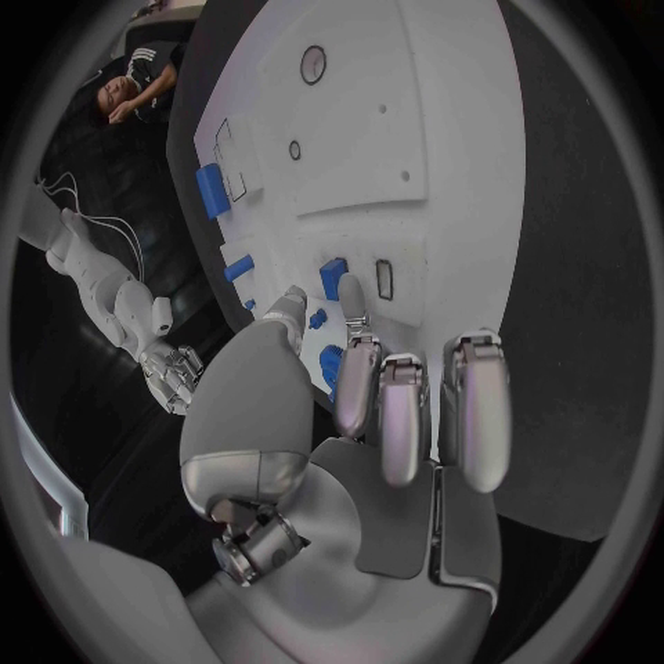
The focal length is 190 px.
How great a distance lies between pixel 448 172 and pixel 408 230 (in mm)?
36

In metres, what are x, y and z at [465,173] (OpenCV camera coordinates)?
(0.065, -0.064, 0.068)

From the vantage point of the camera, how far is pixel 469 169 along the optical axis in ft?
0.215

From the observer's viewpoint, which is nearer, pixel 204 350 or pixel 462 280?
pixel 462 280

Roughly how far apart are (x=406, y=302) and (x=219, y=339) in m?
1.161

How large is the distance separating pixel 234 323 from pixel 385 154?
1.466 ft

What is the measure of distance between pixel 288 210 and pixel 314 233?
36 millimetres

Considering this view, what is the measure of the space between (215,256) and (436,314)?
39.9cm

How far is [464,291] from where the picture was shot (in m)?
0.096

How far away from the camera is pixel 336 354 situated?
19.5 cm

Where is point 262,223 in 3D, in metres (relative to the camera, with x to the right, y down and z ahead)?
(-0.079, -0.097, 0.185)

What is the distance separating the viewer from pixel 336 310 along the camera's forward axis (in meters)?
0.176

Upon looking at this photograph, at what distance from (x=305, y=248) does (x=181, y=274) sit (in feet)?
3.310

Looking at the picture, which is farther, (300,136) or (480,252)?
(300,136)

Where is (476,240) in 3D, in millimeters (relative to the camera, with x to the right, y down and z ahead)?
(75, -40, 79)

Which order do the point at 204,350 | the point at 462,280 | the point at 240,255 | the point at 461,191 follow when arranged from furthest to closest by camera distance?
the point at 204,350, the point at 240,255, the point at 462,280, the point at 461,191

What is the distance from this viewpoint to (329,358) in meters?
0.198

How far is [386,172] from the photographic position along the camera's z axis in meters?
0.087

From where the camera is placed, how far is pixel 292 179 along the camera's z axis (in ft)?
0.416

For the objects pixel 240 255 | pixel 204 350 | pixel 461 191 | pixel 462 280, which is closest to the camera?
pixel 461 191

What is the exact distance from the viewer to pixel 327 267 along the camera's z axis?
0.127m

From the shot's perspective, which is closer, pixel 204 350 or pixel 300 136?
pixel 300 136

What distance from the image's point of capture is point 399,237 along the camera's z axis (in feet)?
0.332
